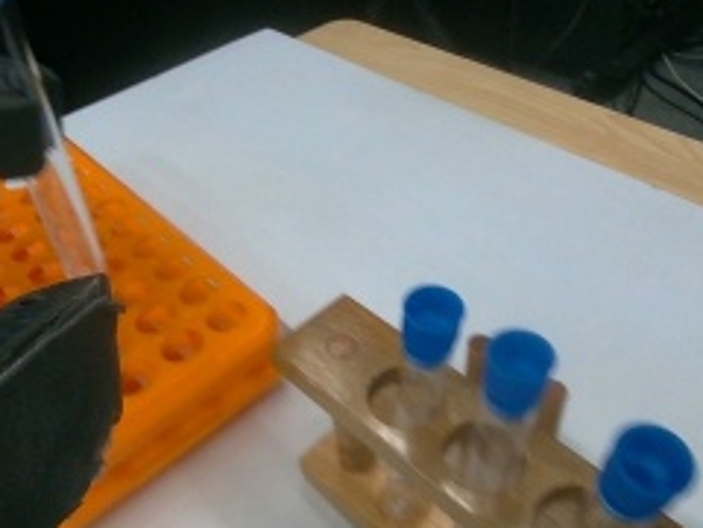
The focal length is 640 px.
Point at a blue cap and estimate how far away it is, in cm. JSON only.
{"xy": [648, 464], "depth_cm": 13.0}
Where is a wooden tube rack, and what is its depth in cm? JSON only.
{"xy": [338, 356], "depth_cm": 20.5}
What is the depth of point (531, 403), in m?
0.152
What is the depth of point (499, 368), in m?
0.147
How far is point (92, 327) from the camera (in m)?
0.077
